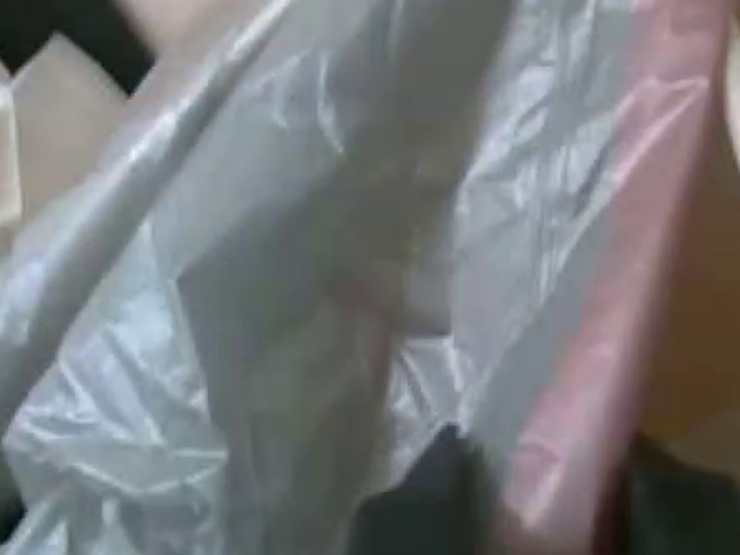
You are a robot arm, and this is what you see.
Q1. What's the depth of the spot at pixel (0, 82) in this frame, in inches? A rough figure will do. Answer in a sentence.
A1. It's about 29 in away.

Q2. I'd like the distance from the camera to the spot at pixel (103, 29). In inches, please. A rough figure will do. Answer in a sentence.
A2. It's about 32 in away.

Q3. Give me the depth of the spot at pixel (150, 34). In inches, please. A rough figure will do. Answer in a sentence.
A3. Its depth is about 33 in.

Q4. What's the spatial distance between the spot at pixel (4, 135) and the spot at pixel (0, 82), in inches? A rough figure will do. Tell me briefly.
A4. Looks like 3 in.

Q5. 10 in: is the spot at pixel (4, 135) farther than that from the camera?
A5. Yes

